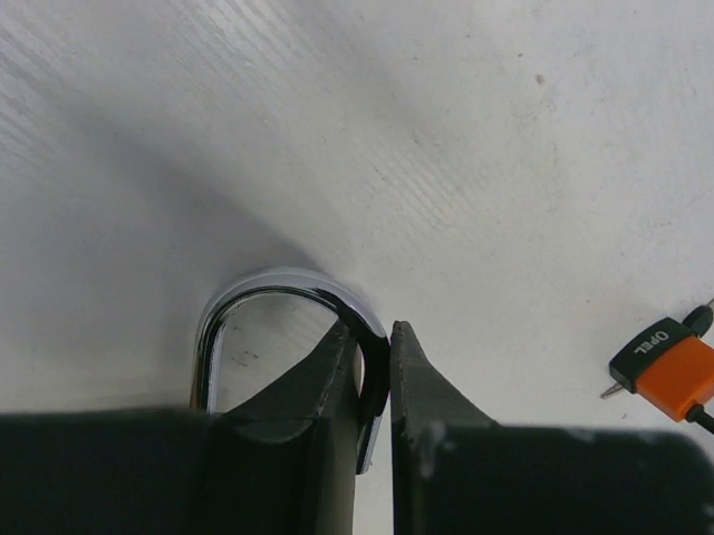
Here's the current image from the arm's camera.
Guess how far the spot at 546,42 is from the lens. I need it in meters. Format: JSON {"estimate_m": 0.146}
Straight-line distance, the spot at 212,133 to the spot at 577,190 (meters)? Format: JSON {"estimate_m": 0.135}
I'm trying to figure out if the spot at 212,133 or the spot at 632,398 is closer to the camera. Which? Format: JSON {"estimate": "spot at 212,133"}
